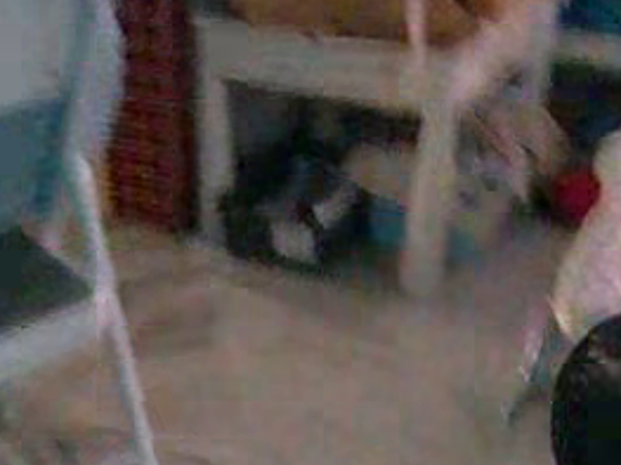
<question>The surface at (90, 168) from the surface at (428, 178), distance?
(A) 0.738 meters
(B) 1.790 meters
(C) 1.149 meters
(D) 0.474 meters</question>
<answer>A</answer>
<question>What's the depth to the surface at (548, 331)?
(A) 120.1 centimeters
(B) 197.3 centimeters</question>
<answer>A</answer>
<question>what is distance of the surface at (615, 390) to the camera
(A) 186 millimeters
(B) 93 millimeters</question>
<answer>B</answer>
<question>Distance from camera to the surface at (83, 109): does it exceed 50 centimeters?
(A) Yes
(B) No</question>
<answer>A</answer>
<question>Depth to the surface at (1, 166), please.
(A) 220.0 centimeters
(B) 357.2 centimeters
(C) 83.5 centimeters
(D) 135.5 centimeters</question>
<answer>C</answer>
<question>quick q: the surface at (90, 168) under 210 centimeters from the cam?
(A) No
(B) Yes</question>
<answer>B</answer>
